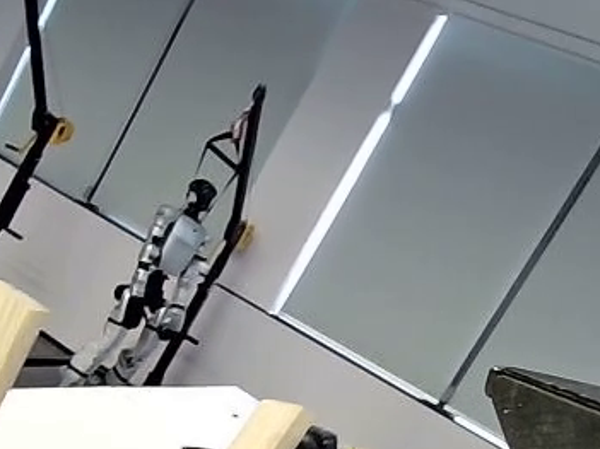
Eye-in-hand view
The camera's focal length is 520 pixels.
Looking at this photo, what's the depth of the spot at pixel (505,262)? 253.9 centimetres
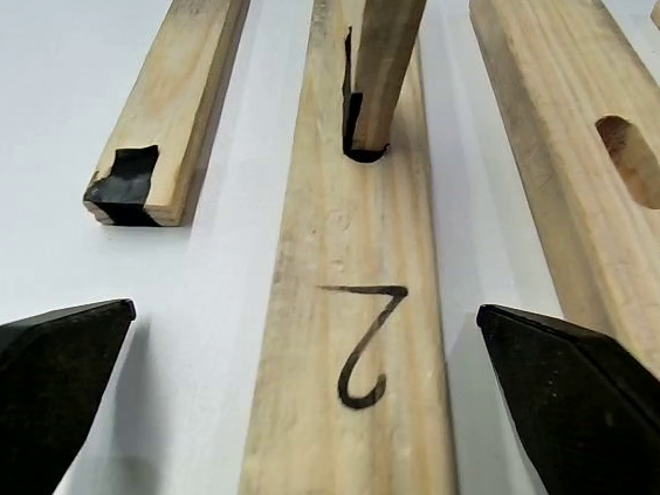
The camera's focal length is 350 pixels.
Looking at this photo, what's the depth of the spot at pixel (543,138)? 12.5 centimetres
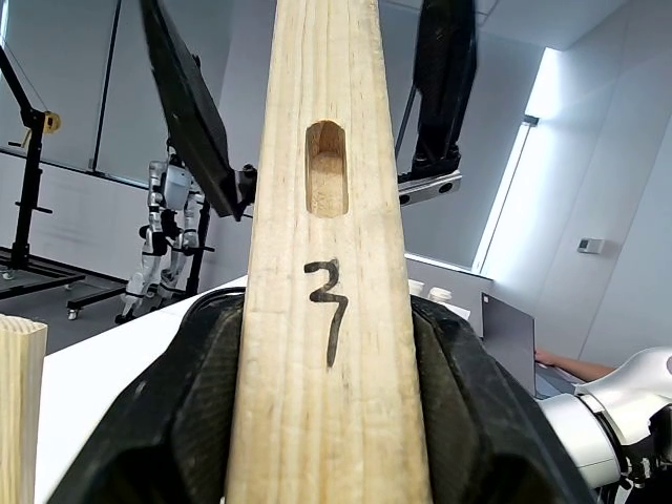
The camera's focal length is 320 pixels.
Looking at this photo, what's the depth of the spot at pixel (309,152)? 9.1 centimetres
